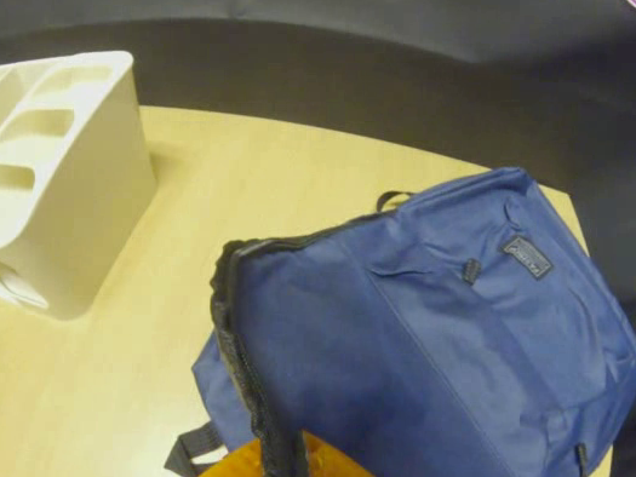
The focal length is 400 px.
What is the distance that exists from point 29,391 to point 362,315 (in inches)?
12.33

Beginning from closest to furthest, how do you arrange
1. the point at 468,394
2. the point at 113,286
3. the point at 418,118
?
the point at 468,394 → the point at 113,286 → the point at 418,118

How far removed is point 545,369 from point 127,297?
38.5cm

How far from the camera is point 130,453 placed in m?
0.232

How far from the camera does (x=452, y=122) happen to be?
45.6cm

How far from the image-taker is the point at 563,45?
31.2 cm

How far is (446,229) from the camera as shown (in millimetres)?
339

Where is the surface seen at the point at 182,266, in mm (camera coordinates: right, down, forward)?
(-133, 30, 357)

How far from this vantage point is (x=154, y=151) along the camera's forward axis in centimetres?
46.2

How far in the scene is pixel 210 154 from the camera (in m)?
0.468

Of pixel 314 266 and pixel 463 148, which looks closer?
pixel 314 266

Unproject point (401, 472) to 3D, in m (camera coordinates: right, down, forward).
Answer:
(0.061, 0.180, 0.212)

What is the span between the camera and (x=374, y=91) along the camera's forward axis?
1.469 feet

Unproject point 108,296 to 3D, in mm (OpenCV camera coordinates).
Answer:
(-201, 59, 325)

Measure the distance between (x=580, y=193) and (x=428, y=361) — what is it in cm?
41.2

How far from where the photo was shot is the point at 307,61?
0.429m

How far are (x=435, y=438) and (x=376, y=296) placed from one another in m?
0.133

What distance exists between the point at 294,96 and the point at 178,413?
441 millimetres

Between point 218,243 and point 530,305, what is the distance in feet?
1.009

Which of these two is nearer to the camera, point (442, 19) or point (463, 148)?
point (442, 19)

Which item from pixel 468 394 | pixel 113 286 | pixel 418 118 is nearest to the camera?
pixel 468 394

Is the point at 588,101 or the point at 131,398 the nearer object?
the point at 131,398

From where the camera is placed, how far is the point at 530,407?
0.788ft
